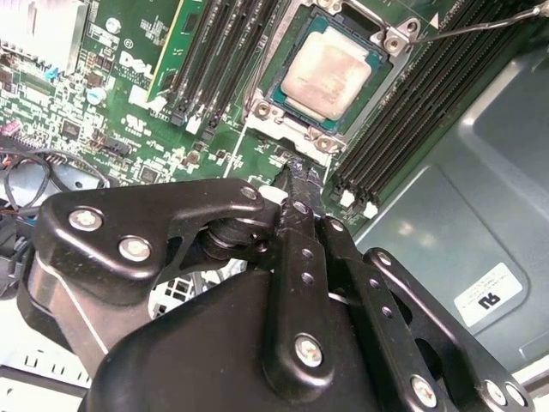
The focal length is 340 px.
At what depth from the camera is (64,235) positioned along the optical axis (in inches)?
2.49

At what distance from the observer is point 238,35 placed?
0.635 ft

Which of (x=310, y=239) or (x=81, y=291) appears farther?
(x=310, y=239)

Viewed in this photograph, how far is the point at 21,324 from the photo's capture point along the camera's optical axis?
222mm

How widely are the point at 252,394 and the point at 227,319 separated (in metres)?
0.015

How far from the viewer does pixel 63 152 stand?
23.5cm

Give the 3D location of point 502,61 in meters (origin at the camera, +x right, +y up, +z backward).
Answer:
(0.137, 0.085, -0.201)

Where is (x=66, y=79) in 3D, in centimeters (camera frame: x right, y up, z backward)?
(-12.9, 7.8, -21.1)

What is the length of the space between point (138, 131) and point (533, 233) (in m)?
0.230

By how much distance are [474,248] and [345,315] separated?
11.9cm

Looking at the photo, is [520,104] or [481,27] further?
[520,104]

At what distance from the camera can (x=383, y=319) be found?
0.080 m

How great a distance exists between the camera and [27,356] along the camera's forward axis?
24.1cm

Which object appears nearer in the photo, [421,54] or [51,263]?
[51,263]

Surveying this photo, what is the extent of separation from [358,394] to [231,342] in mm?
27

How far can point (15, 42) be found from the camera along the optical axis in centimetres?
19.3

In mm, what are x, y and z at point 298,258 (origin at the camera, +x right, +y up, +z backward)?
(7, -14, -88)

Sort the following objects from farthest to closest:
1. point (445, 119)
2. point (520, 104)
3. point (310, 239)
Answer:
point (445, 119) → point (520, 104) → point (310, 239)

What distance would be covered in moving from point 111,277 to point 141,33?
0.591 feet

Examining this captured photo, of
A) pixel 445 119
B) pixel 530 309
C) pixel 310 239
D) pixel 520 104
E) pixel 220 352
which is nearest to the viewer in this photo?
pixel 220 352

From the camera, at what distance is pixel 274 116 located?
0.218 m

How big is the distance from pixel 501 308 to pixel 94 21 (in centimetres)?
25.5

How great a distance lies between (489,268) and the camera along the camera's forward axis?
15.9cm
